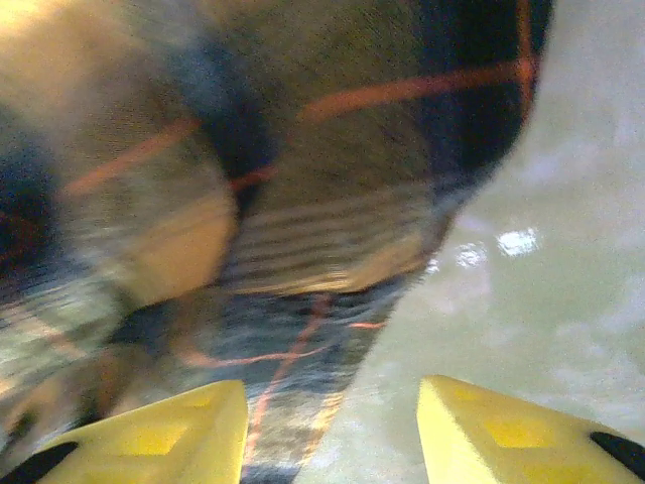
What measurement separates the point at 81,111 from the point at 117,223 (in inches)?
1.50

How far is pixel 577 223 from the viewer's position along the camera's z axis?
119 mm

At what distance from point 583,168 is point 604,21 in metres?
0.04

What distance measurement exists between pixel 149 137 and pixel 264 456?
144mm

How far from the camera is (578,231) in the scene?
0.394 ft

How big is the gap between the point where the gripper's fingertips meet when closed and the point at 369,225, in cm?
5.2

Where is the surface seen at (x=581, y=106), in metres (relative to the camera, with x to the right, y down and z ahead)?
(0.069, -0.037, 0.105)

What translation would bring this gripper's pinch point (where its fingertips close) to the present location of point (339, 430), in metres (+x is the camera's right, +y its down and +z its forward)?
(0.004, 0.047, 0.081)

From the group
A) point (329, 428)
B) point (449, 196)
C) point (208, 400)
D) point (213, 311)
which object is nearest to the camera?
point (208, 400)

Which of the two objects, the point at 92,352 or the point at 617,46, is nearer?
the point at 617,46

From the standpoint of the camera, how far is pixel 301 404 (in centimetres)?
16.3

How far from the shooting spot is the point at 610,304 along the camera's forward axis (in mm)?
129

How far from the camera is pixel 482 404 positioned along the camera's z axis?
0.07 meters

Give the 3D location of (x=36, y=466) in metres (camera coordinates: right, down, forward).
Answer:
(-0.043, 0.033, 0.058)

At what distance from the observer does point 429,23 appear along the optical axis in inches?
3.82

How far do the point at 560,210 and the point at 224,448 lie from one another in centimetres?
11.2

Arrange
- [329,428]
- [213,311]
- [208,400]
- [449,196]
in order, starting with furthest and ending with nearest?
[329,428] > [213,311] > [449,196] > [208,400]

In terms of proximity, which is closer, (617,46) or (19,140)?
(617,46)

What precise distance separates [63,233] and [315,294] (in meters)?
0.09

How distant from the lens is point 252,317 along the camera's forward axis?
0.451ft

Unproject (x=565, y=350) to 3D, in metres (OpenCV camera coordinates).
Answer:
(0.086, 0.039, 0.139)

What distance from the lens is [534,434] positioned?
68 mm

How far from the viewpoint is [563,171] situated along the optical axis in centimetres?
11.3

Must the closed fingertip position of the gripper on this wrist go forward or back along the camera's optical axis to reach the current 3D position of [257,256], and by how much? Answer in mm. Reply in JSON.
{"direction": "forward", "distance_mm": 35}

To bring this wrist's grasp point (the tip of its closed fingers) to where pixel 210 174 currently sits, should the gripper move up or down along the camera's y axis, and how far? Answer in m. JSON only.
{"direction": "up", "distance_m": 0.058}

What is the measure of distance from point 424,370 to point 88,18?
0.532 ft
